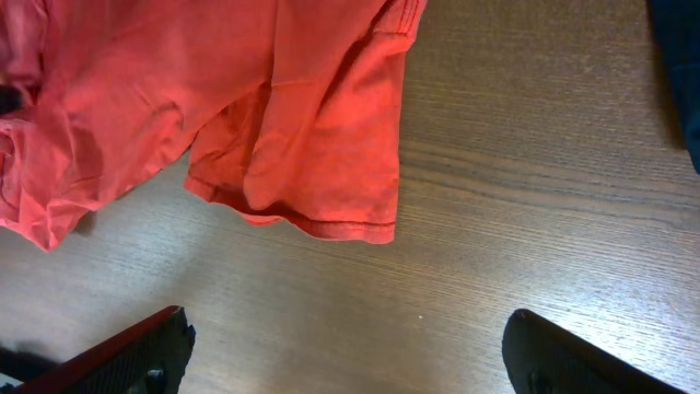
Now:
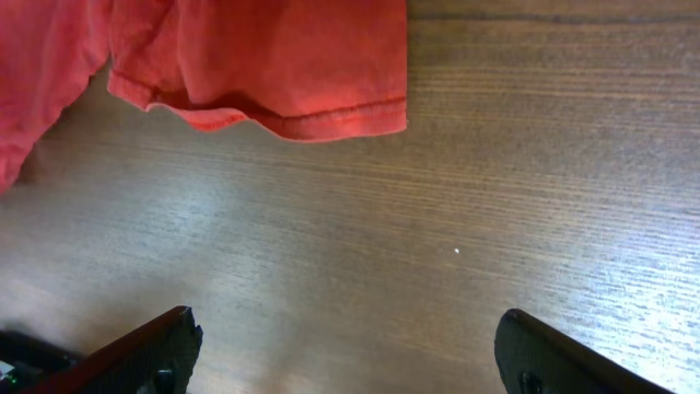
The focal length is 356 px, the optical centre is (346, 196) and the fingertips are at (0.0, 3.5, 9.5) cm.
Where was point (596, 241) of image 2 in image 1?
[503, 318]
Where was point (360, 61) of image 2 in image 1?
[368, 196]
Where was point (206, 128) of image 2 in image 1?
[257, 224]
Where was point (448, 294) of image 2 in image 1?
[413, 344]
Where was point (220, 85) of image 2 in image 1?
[271, 198]
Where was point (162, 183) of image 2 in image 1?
[206, 248]
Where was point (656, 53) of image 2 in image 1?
[533, 220]
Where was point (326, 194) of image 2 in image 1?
[335, 271]
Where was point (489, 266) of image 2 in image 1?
[440, 328]
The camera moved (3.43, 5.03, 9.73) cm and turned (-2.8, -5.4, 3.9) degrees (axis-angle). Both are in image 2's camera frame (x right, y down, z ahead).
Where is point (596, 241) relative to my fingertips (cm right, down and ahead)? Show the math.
In image 1: (503, 318)
Lens distortion: small
With the camera's turn undone = (503, 318) rotated by (2.8, 5.4, -3.9) degrees = (550, 292)
Shift in y = 292 - 241 = 51 px
Pixels from centre = 292 - 196 = 96 px
Depth = (focal length * move down - pixels from centre * move ahead) / shift = (356 * 5.03 - 96 * 9.73) / 51 = (1790.68 - 934.08) / 51 = 856.6 / 51 = 16.8 cm
Right of the camera = (x - centre x) * depth / focal length = (596 - 346) * 16.8 / 356 = 11.8 cm
Down from the camera = (y - centre y) * depth / focal length = (241 - 196) * 16.8 / 356 = 2.1 cm
From the fingertips = (right, down, depth) - fingertips = (11.8, 2.1, 16.8) - (0.0, 3.5, 9.5) = (11.8, -1.4, 7.3) cm
Between the fingers? no
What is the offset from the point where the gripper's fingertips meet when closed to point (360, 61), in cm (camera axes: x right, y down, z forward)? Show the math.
In image 1: (368, 196)
Lens distortion: small
With the camera's turn undone = (368, 196) rotated by (2.8, 5.4, -3.9) degrees = (401, 176)
Shift in y = 176 - 61 = 115 px
Pixels from centre = 176 - 196 = -20 px
Depth = (focal length * move down - pixels from centre * move ahead) / shift = (356 * 5.03 - (-20) * 9.73) / 115 = (1790.68 - (-194.6)) / 115 = 1985.28 / 115 = 17.3 cm
Right of the camera = (x - centre x) * depth / focal length = (360 - 346) * 17.3 / 356 = 0.7 cm
Down from the camera = (y - centre y) * depth / focal length = (61 - 196) * 17.3 / 356 = -6.6 cm
From the fingertips = (right, down, depth) - fingertips = (0.7, -6.6, 17.3) - (0.0, 3.5, 9.5) = (0.7, -10.1, 7.8) cm
Between the fingers? no
